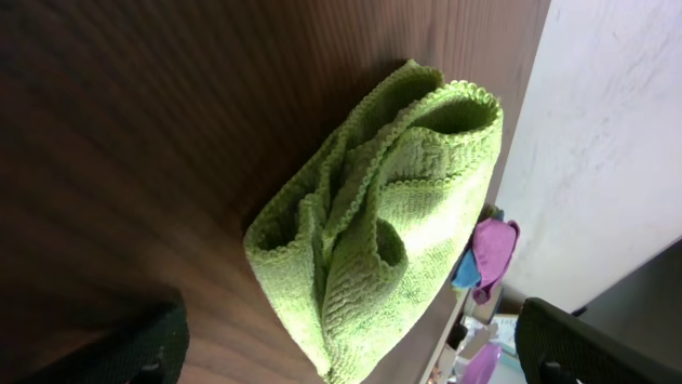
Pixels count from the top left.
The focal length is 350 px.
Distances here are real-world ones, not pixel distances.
how far away is the point at <502, 163> from the point at <462, 340>
No need to be exact. Reply in plain English.
From the point at <462, 340> to the point at <502, 163> it is 37 inches.

Give me the depth of the point at <518, 103>. No need to be exact. Reply in plain English.
Along the camera's viewing axis, the point at <518, 103> is 22 inches out.

Would you say the point at <281, 296> sits under 10 inches away from the camera?
yes

Distance from camera to the point at <283, 288>: does it exceed 6.3 inches?
no

Where along the depth axis is the point at <319, 204>, counting from the camera? No need to be exact. Reply in plain English.
The z-distance from the camera to the point at <319, 204> is 4 inches.

How far is the point at <660, 197> away from the point at <319, 204>? No need to be exact. Reply in plain English.
The Euclidean distance from the point at <660, 197> to the point at <319, 204> measures 33 inches.

